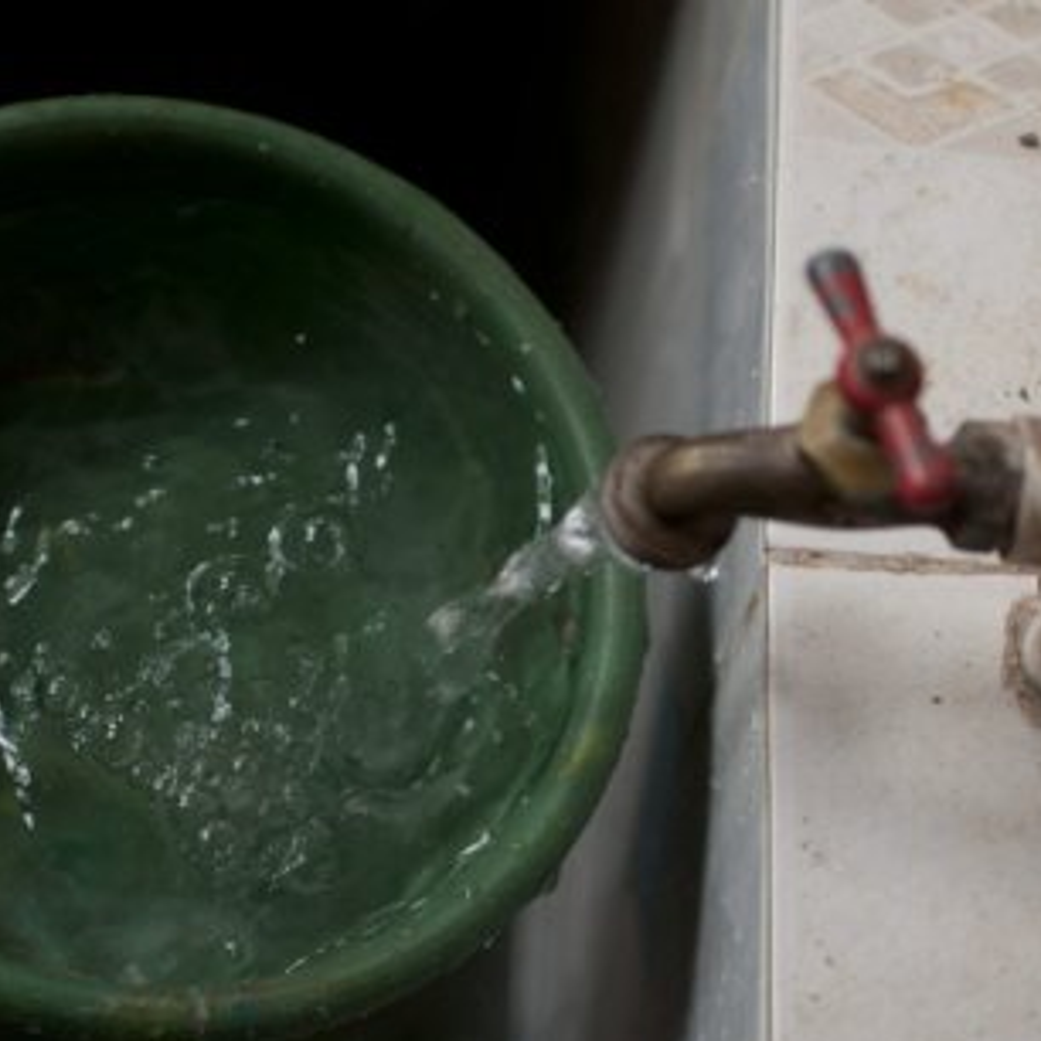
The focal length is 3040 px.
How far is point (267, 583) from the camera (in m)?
0.924
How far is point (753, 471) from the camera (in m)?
0.690
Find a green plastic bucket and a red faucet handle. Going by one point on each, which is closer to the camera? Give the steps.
Green plastic bucket: at (144, 573), depth ≈ 92.8 cm
Red faucet handle: at (882, 386), depth ≈ 65.3 cm
Depths: 65.3 < 92.8
Answer: red faucet handle
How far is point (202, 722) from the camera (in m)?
0.902
